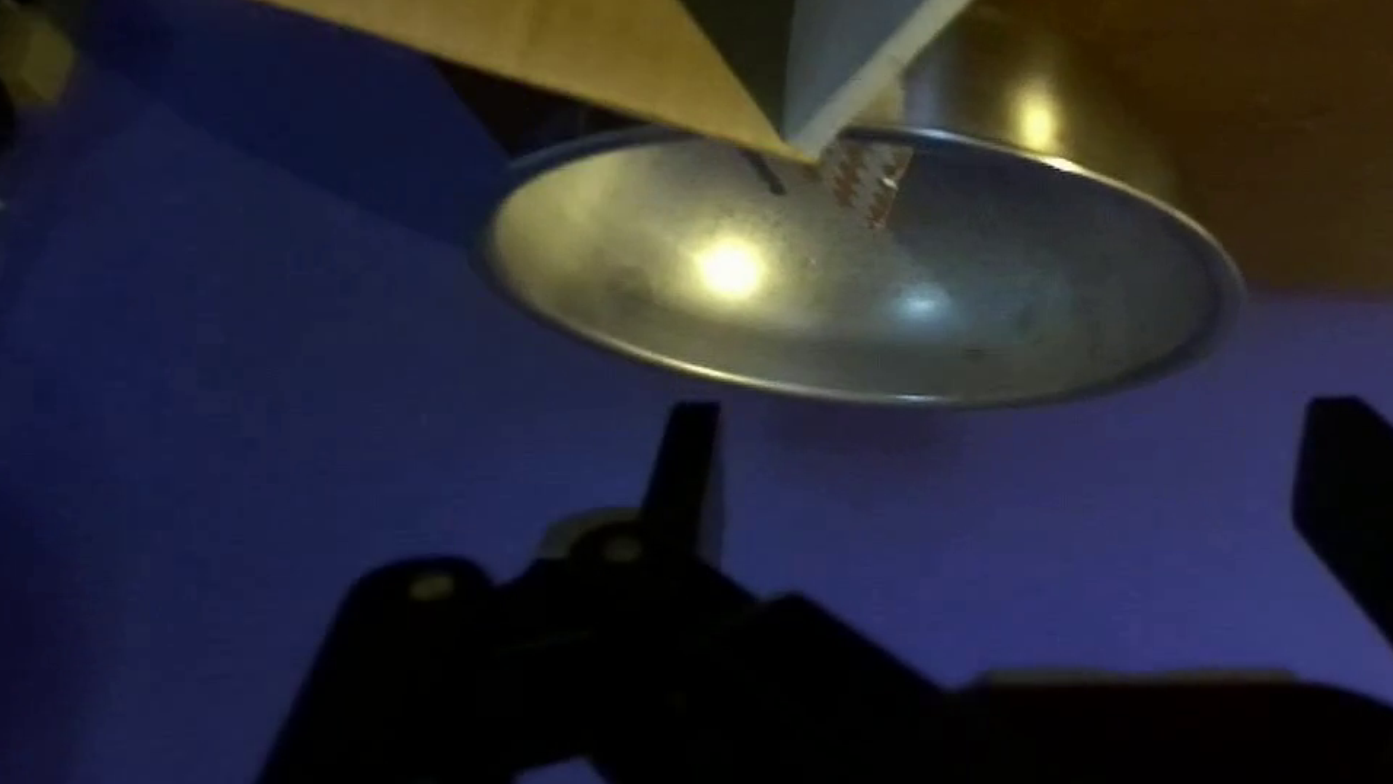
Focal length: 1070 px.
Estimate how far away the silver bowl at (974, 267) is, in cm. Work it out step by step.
Actual size ≈ 17.2 cm
Opposite edges: (582, 337), (1168, 166)
Apparent size = √((1168 - 582)² + (337 - 166)²) = 610 px
Depth = focal length × actual size / apparent size = 1070 × 17.2 / 610 = 30.2 cm
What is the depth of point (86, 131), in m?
0.536
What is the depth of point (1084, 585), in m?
0.411
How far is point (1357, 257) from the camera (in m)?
0.405
